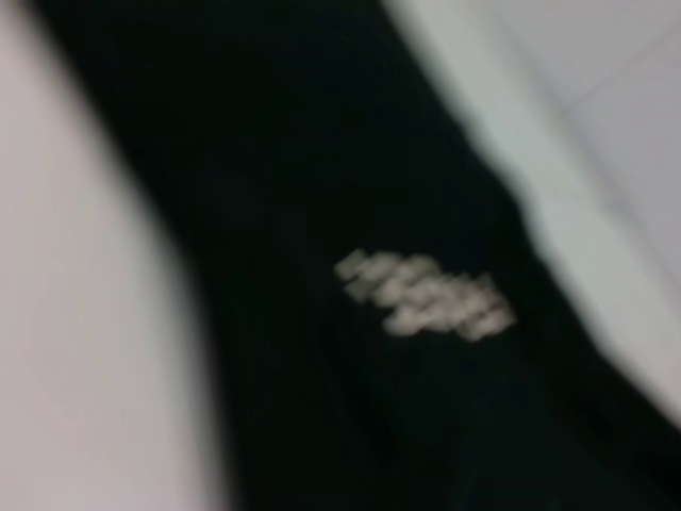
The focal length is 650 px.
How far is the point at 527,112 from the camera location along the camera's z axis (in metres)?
1.03

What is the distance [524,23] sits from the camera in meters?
1.05

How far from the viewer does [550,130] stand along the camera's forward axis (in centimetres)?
101.7

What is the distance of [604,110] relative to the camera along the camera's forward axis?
967mm

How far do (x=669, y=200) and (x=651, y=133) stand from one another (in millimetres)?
99

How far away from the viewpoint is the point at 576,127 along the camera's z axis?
3.256 ft

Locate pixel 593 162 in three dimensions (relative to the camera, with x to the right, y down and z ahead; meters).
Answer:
(0.388, -0.144, 0.975)

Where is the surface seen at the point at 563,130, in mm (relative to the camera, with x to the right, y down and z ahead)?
(354, -198, 1004)

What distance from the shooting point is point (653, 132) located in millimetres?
925

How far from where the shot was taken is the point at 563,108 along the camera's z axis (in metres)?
1.00

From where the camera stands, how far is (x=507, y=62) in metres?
1.06

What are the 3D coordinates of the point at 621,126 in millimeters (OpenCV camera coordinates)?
(419, -193, 951)

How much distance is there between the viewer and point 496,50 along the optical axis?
1.07 metres

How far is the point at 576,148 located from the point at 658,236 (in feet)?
0.58
